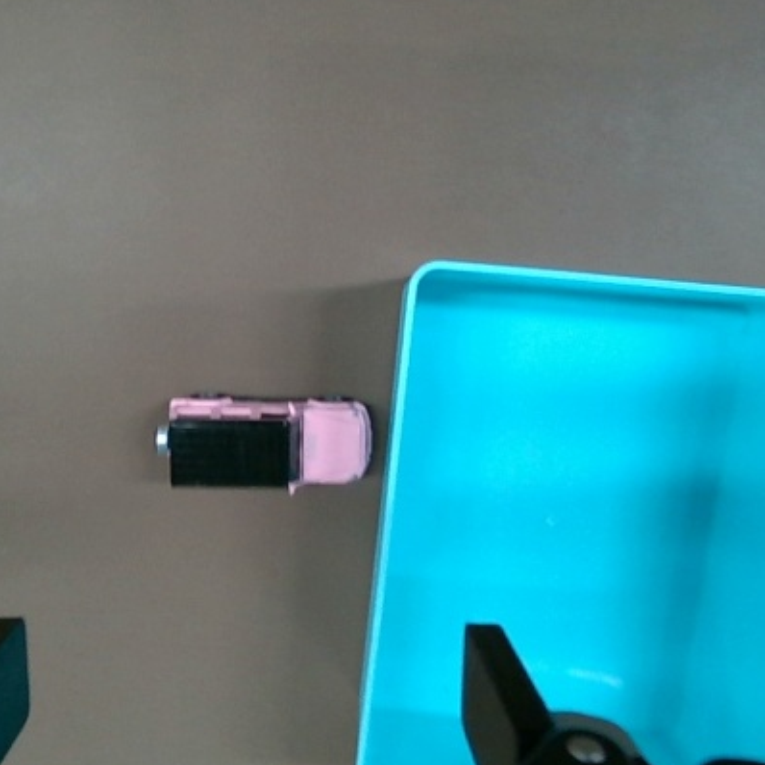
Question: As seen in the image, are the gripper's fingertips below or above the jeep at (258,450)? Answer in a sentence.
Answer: The gripper's fingertips appear below the jeep at (258,450) in the image.

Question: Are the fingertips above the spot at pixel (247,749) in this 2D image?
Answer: Yes.

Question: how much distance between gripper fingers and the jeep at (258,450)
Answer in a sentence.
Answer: Right now, the jeep at (258,450) is 28.0 cm from the gripper tips.

